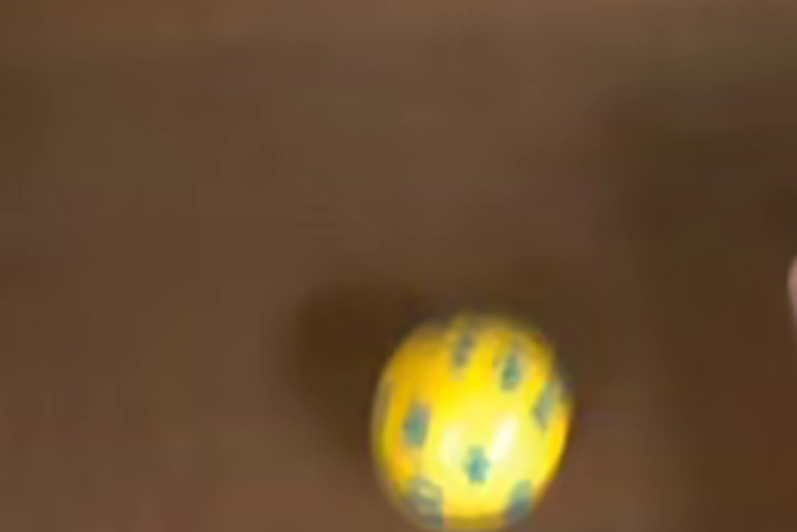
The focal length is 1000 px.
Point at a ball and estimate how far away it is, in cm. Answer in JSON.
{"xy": [472, 404], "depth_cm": 31.7}
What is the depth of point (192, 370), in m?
0.392
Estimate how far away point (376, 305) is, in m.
0.404
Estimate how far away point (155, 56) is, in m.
0.468
